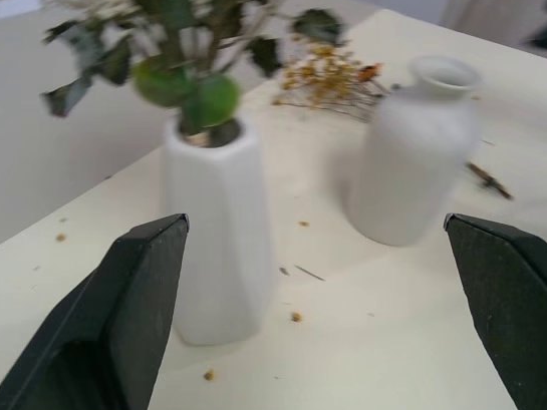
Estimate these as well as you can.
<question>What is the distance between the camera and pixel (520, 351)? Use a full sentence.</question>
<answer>Pixel (520, 351) appears at a camera distance of 7.3 centimeters.</answer>
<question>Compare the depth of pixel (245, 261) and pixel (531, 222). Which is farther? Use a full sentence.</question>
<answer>From the camera's viewpoint, the farther of pixel (245, 261) and pixel (531, 222) is pixel (531, 222).</answer>
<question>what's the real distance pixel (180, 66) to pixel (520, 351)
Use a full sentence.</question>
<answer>The vector from pixel (180, 66) to pixel (520, 351) has a length of 14.2 centimeters.</answer>
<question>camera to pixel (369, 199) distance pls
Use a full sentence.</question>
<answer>The range from the camera to pixel (369, 199) is 30.5 centimeters.</answer>
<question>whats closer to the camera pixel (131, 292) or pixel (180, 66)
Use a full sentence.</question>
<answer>Between pixel (131, 292) and pixel (180, 66), the one closer to the camera is pixel (131, 292).</answer>
